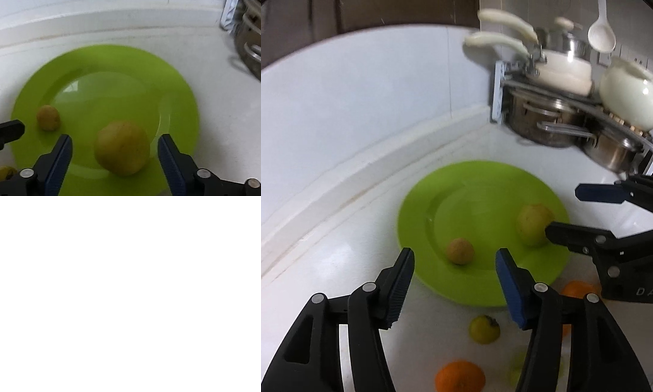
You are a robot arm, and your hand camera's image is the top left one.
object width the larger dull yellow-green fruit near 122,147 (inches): 1.9
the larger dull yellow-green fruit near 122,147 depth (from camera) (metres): 0.140
